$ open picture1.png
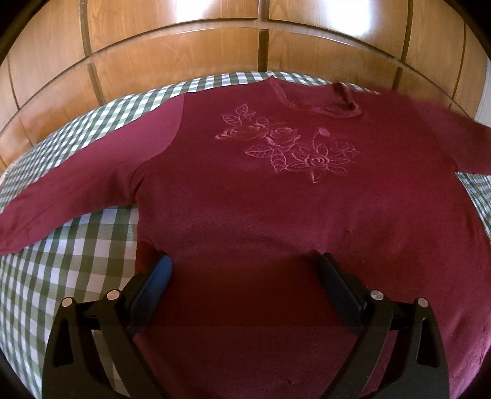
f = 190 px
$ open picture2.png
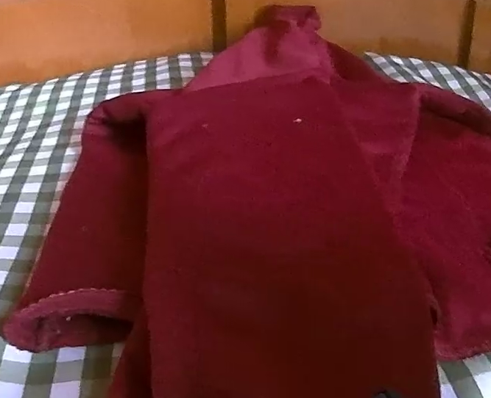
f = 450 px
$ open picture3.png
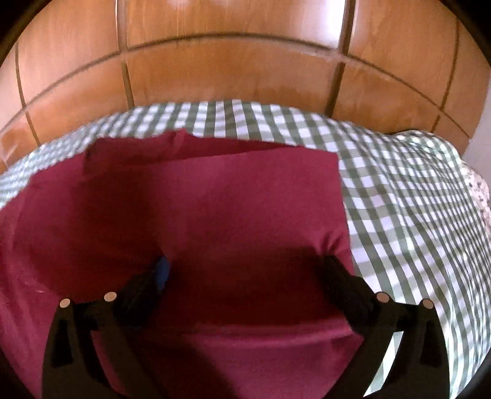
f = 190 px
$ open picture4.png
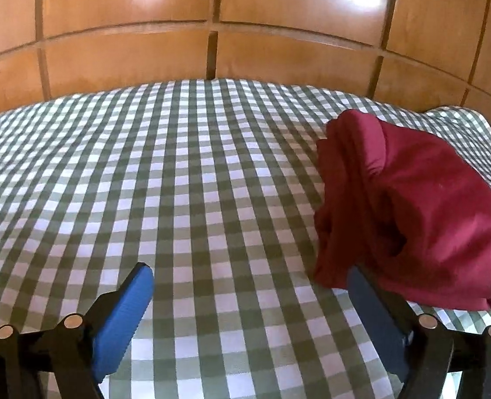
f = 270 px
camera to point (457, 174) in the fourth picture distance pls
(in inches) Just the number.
8.2

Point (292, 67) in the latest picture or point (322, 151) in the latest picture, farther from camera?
point (292, 67) in the latest picture

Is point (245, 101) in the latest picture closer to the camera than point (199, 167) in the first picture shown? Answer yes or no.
No

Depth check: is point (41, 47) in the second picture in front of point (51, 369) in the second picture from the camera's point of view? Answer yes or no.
No

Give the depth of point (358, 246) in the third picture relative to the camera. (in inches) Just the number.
5.6

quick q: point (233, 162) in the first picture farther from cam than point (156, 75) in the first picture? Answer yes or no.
No

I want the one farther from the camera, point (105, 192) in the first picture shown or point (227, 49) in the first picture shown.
point (227, 49) in the first picture shown

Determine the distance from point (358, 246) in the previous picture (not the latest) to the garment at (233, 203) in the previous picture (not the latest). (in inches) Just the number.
4.5

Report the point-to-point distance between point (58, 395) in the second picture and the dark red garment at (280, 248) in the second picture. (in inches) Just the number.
5.4

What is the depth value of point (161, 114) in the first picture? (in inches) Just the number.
7.9

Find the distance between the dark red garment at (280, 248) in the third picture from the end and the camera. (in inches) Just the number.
9.1

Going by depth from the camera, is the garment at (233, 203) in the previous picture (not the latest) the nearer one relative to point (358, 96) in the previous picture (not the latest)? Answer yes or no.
Yes

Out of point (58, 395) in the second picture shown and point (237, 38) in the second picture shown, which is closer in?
point (58, 395) in the second picture shown

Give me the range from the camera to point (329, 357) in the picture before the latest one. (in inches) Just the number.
3.1

